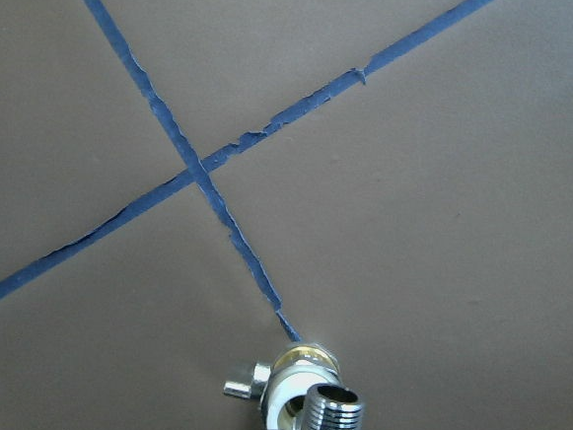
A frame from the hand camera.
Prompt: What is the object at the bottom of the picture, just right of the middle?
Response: a metal fitting with a threaded end

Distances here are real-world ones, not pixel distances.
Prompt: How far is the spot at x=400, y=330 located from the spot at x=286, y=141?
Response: 14.3 centimetres

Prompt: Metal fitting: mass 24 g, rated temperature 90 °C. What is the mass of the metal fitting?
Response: The metal fitting has a mass of 24 g.

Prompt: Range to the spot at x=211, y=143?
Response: 30.5 centimetres

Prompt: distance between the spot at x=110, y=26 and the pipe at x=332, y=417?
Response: 29.5 centimetres

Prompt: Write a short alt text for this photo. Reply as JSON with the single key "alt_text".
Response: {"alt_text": "A threaded metal fitting at the bottom edge of a plain grey-brown surface marked with crossing strips of blue tape"}

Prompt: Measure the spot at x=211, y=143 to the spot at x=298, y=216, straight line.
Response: 7.6 centimetres

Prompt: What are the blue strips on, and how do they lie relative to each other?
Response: The blue strips are on a plain grey-brown surface, and they cross each other.

